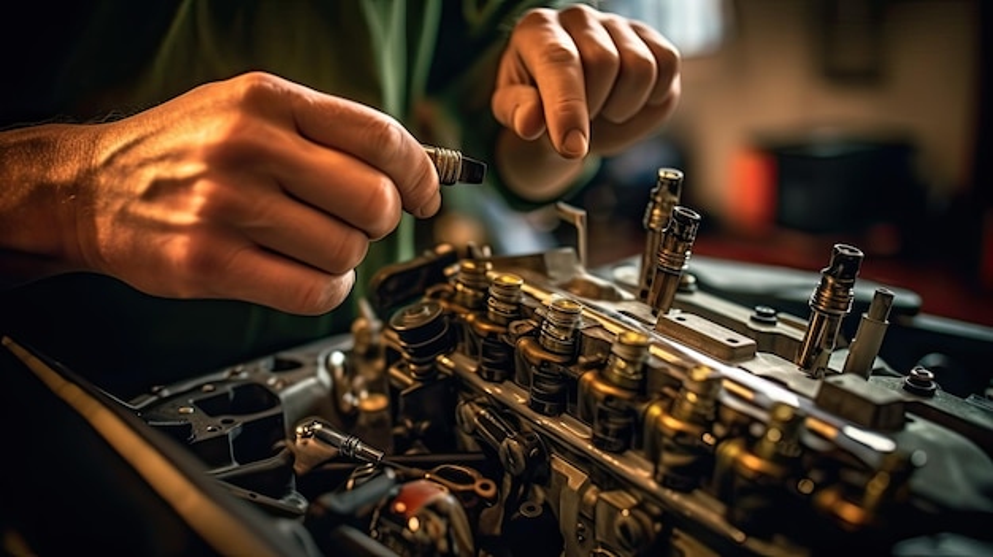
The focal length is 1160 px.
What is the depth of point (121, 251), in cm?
56.0
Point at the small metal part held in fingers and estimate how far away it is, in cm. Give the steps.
Location: (456, 167)
Endpoints: (424, 151), (483, 178)
Size in pixels = sqrt((483 - 424)^2 + (178 - 151)^2) = 65 px
Physical size ≈ 3.3 cm
Distance = focal length * physical size / size in pixels = 1160 * 3.3 / 65 = 58.9 cm
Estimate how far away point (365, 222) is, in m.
0.557
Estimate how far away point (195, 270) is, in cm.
53.9
